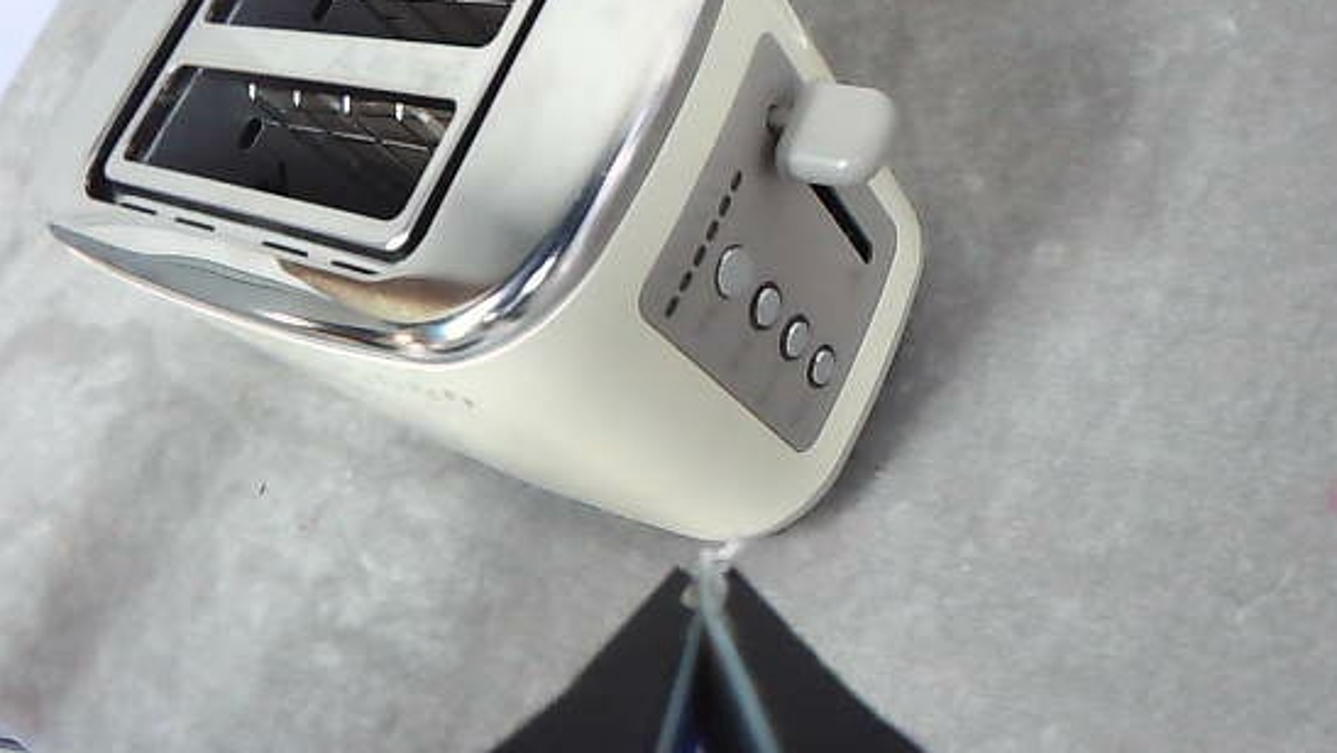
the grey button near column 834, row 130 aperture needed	3 cm
